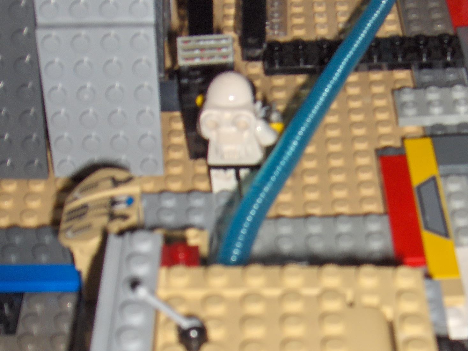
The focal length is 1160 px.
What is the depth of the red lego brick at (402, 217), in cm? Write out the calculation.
Opposite edges: (392, 154), (412, 266)
Physical size ≈ 3.2 cm
Size in the image = √((412 − 392)² + (266 − 154)²) = 114 px
Distance = focal length × physical size / size in the image = 1160 × 3.2 / 114 = 32.6 cm
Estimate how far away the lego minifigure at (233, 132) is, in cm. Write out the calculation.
Opposite edges: (213, 79), (237, 186)
Physical size ≈ 3.0 cm
Size in the image = √((237 − 213)² + (186 − 79)²) = 110 px
Distance = focal length × physical size / size in the image = 1160 × 3.0 / 110 = 31.6 cm
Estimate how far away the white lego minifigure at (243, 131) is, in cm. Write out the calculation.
Opposite edges: (212, 79), (236, 188)
Physical size ≈ 3.1 cm
Size in the image = √((236 − 212)² + (188 − 79)²) = 112 px
Distance = focal length × physical size / size in the image = 1160 × 3.1 / 112 = 32.1 cm
